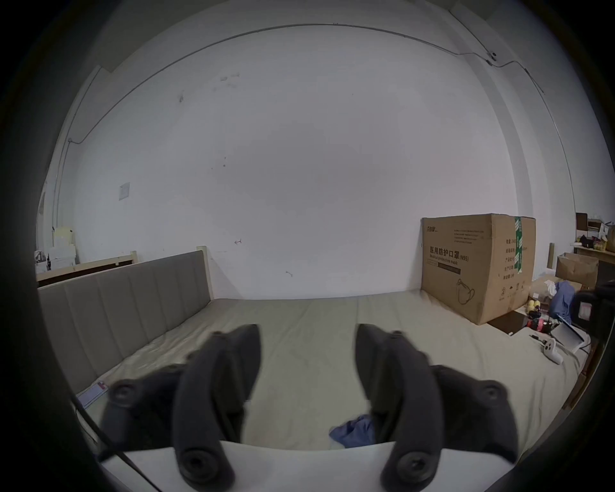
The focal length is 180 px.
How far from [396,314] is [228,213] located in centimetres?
117.1

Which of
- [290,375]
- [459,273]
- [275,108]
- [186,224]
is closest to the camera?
[290,375]

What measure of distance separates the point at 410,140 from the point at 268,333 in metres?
1.476

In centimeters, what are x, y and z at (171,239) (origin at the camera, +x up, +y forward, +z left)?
(5.8, 116.0, 106.2)

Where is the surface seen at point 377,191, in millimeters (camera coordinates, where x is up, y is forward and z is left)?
(350, 1072, -446)

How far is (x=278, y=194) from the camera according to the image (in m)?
1.103

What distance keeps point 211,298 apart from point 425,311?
1343 mm

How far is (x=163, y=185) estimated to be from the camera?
1.124 meters

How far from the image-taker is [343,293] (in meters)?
1.144

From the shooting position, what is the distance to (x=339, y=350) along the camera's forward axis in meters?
0.578

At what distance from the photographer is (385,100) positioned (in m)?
0.987

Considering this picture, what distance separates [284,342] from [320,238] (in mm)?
656

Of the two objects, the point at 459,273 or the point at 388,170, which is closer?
the point at 459,273

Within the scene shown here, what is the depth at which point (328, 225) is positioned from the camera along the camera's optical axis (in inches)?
43.67

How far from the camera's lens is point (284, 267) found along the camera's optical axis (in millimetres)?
1145

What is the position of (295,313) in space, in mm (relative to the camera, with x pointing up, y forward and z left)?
(-356, 928, 66)

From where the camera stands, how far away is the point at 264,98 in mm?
1034

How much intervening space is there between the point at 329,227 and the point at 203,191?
3.005ft

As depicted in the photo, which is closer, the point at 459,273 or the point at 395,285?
the point at 459,273

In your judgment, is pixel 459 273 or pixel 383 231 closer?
pixel 459 273

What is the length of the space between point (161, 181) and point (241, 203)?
814 millimetres

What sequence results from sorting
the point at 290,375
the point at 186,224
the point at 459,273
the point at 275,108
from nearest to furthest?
the point at 290,375, the point at 459,273, the point at 275,108, the point at 186,224

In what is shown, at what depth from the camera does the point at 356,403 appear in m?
0.335
